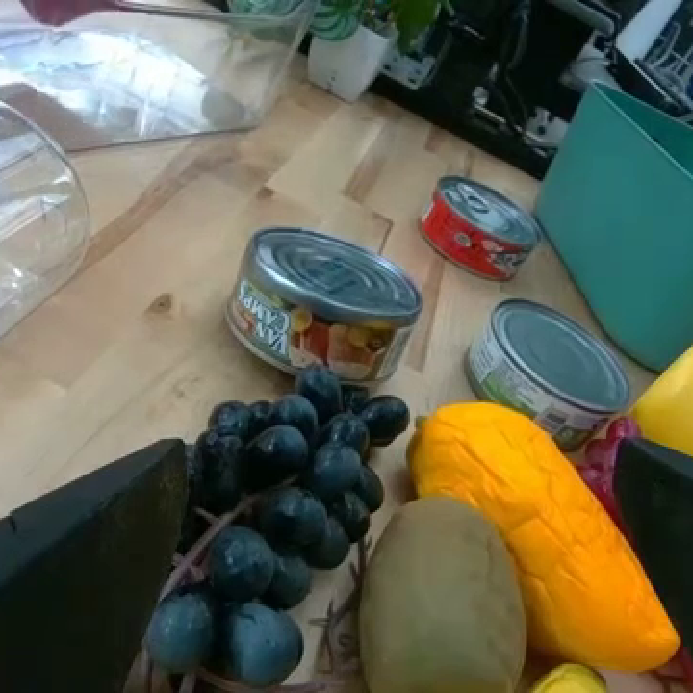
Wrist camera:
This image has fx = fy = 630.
Is the pointing axis of your fingers within 5 cm of the green fruit near column 441, row 586? Write 1 for yes and 0 for no.
Answer:
0
Looking down the gripper's axis, how far ahead of the tips is the green fruit near column 441, row 586 in centimetres?
Answer:
5 cm.
